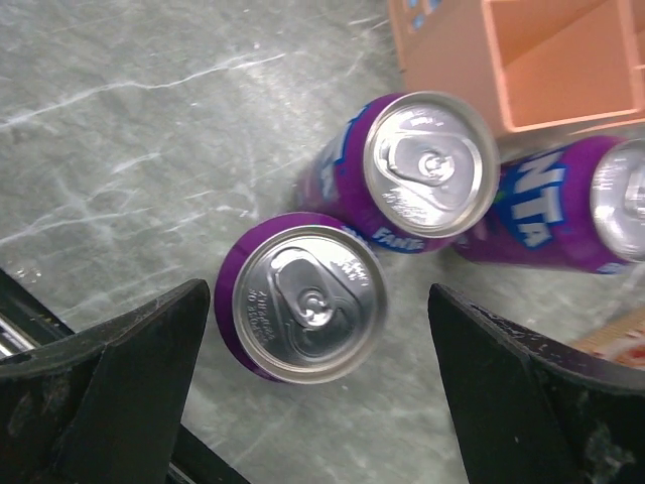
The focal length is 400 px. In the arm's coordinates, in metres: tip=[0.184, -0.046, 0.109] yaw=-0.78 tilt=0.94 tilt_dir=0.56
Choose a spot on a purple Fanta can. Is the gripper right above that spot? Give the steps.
Purple Fanta can: at (408, 173)
Where the gripper would land: (324, 294)
Offset right in the picture ≈ 0.027 m
Offset up in the picture ≈ 0.044 m
Picture right, in the arm's axes = (cos(yaw), sin(yaw)) = (cos(-0.78), sin(-0.78)) = (0.711, -0.703)
Picture up, in the arm's axes = (-sin(yaw), cos(yaw)) = (0.703, 0.711)
Move = offset right × picture right + offset up × picture up = 0.027 × (0.711, -0.703) + 0.044 × (0.703, 0.711) = (0.050, 0.012) m
New position = tip + move = (0.184, -0.046) + (0.050, 0.012) = (0.234, -0.034) m
Length of the move = √(0.050² + 0.012²) = 0.051 m
Lined up (within 0.02 m)? 0.051 ≥ 0.02, so no
